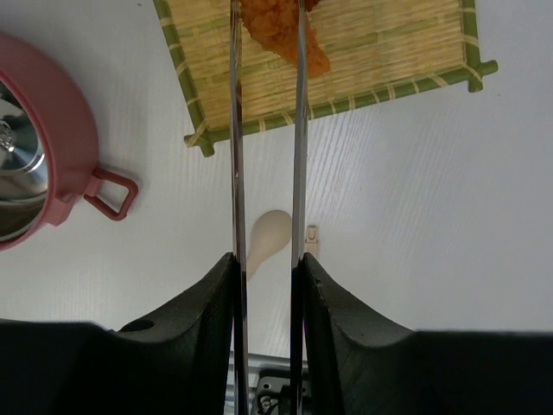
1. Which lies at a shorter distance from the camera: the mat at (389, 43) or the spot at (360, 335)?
The closer one is the spot at (360, 335).
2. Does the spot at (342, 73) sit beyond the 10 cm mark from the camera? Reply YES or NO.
YES.
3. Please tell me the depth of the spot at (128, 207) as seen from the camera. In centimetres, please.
Roughly 27.8 cm from the viewpoint.
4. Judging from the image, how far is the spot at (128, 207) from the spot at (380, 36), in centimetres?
Approximately 23.4 cm.
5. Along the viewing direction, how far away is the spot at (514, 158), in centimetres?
Maybe 28.6 cm.
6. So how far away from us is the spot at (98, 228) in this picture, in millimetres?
Around 297 mm.
